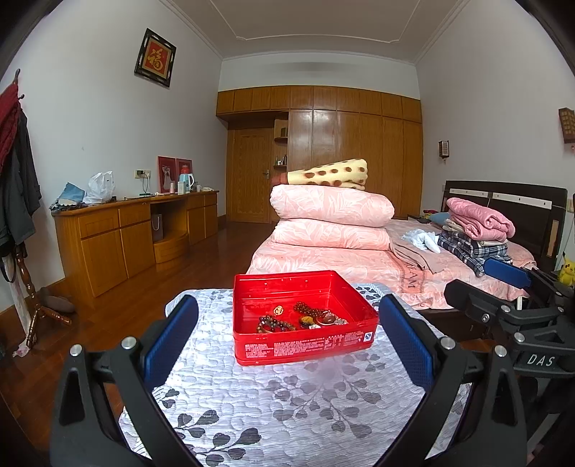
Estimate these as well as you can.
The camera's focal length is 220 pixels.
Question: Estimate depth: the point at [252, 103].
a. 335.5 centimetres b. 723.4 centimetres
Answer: a

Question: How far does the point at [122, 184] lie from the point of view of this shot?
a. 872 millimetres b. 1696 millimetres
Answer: b

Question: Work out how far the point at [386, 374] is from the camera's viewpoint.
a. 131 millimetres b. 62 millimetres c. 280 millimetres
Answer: c

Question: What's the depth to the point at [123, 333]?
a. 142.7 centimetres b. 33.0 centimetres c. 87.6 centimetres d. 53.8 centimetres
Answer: c

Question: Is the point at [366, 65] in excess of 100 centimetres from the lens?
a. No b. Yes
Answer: b

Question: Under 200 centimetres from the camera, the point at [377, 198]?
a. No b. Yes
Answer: b

